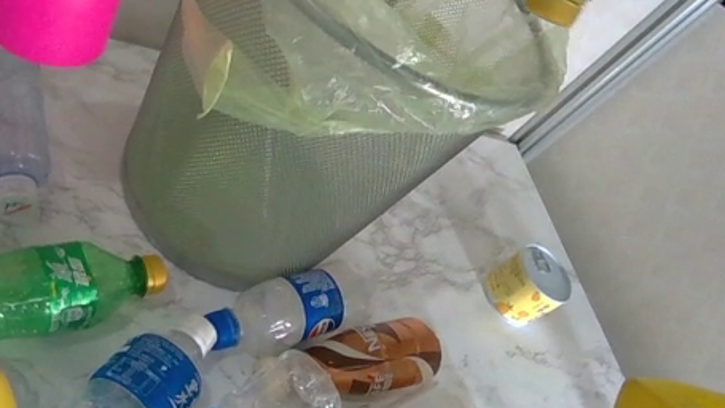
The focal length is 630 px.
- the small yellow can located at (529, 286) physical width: 3.6 in
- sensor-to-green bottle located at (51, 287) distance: 15.8 in
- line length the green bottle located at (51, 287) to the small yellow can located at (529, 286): 19.5 in
